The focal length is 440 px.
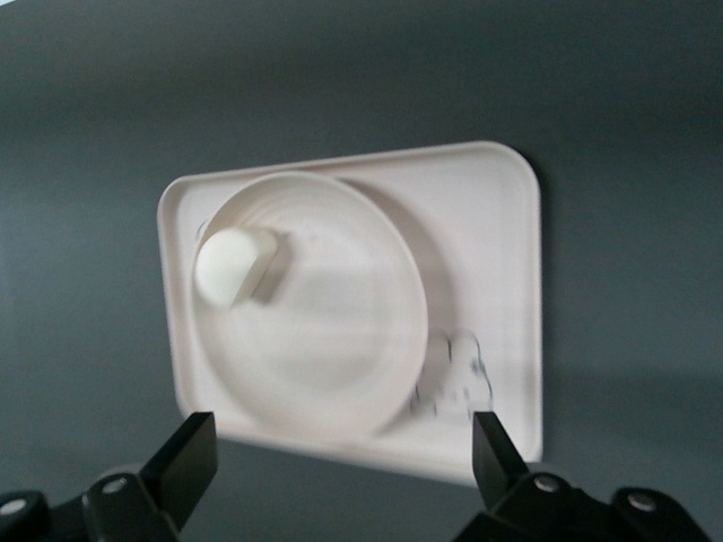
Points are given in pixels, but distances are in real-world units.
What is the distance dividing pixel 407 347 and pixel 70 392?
387mm

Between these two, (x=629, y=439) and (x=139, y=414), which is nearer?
(x=629, y=439)

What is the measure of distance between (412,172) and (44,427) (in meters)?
0.505

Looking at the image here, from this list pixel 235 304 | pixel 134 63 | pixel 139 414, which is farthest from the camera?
pixel 139 414

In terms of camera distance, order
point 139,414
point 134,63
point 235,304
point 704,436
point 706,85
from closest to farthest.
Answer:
point 706,85, point 704,436, point 235,304, point 134,63, point 139,414

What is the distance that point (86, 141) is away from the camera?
0.405 meters

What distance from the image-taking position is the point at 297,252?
0.333 metres

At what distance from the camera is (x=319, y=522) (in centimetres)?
36.3

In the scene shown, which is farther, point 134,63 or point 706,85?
point 134,63

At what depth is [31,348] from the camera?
1.574 feet

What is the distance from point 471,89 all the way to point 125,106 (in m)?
0.299

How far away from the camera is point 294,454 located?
0.363 metres

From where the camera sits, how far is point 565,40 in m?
0.250

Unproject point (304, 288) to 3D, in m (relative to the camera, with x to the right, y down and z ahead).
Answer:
(-0.046, 0.012, 0.335)

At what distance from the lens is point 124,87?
0.379 m

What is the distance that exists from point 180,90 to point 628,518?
393 mm

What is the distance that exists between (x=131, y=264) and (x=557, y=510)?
407mm

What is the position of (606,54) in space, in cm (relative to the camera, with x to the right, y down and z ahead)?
(13.6, -12.3, 24.4)

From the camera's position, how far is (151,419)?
16.64 inches

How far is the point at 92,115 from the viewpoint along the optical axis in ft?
1.306

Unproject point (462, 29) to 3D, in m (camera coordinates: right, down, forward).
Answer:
(0.061, -0.151, 0.270)

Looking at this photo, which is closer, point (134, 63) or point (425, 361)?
point (425, 361)

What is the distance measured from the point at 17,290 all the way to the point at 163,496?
0.488 meters
